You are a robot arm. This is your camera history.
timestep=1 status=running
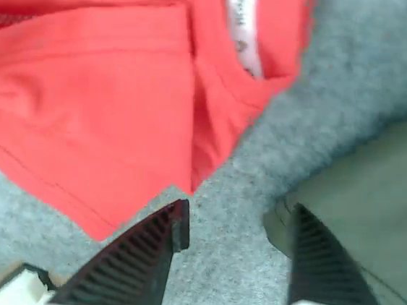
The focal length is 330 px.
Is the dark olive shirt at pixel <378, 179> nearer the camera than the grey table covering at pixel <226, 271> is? Yep.
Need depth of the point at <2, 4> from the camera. About 0.156m.
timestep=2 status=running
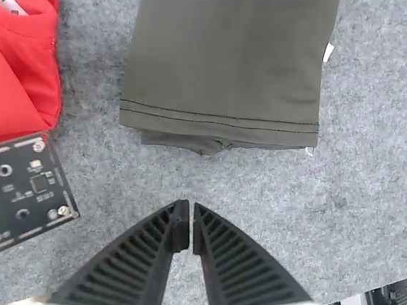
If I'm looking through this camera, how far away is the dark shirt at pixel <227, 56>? About 0.254m.
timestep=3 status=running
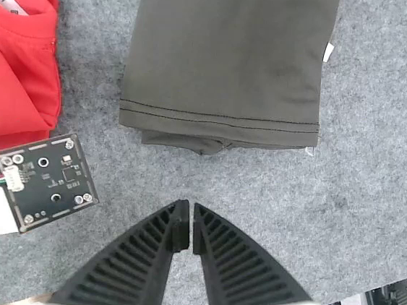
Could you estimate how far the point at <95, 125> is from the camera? About 0.262m.
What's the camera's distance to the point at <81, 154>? About 0.166m.
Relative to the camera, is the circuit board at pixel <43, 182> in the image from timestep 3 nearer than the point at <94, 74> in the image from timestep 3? Yep.
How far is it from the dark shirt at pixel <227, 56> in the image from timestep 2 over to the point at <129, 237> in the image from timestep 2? About 0.185m.
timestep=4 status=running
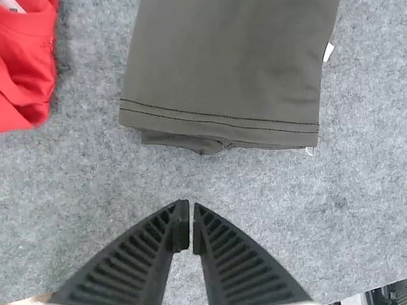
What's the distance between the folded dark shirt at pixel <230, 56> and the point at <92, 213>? About 0.169m.
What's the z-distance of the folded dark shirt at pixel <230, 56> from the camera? About 0.254m.
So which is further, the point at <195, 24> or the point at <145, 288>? The point at <195, 24>.
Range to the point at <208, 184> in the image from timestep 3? About 0.286m.
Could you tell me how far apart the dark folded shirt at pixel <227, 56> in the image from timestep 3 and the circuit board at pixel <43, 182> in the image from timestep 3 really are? About 0.163m.
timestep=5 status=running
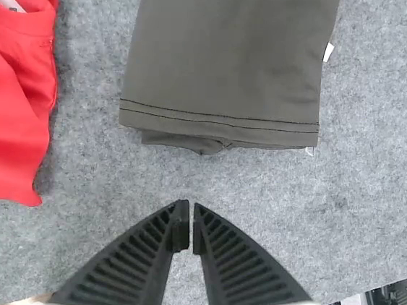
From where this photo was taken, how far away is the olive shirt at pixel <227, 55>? About 0.254m.
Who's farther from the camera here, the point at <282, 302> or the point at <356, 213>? The point at <356, 213>.
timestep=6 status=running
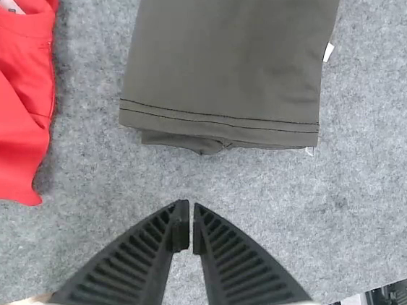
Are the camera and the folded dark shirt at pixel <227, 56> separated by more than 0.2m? Yep.
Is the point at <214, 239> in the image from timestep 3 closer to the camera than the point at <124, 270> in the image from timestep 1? Nope.
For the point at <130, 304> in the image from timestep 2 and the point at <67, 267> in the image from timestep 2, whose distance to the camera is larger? The point at <67, 267> in the image from timestep 2.
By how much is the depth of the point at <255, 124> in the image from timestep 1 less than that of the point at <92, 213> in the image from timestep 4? 0.094m.
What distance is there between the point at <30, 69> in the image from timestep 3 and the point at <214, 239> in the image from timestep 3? About 0.189m.
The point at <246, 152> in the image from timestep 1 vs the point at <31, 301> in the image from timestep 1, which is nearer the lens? The point at <246, 152> in the image from timestep 1.
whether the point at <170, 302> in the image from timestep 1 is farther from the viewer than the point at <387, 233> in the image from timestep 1 Yep.
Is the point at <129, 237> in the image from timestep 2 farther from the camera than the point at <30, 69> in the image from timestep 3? Nope.
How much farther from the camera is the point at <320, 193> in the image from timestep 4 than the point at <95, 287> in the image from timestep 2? 0.224m.
